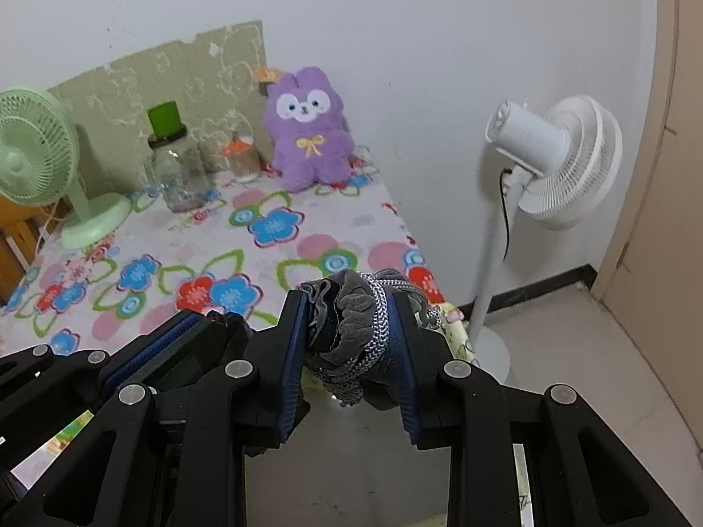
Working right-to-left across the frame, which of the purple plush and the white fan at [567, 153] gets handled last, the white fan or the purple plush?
the purple plush
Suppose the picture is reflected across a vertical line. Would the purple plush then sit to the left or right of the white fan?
right
